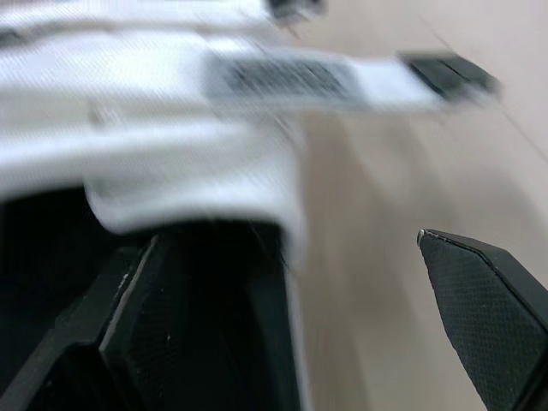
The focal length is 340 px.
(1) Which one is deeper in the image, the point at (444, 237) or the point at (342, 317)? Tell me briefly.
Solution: The point at (342, 317) is further away.
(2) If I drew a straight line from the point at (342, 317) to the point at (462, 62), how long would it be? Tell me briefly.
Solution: About 9.7 centimetres apart.
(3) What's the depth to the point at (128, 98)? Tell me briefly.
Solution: Somewhere near 7.9 centimetres.
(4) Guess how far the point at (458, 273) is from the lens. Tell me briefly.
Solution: I'd say 8.2 centimetres.
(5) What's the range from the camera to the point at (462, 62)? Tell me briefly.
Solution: Maybe 11.4 centimetres.
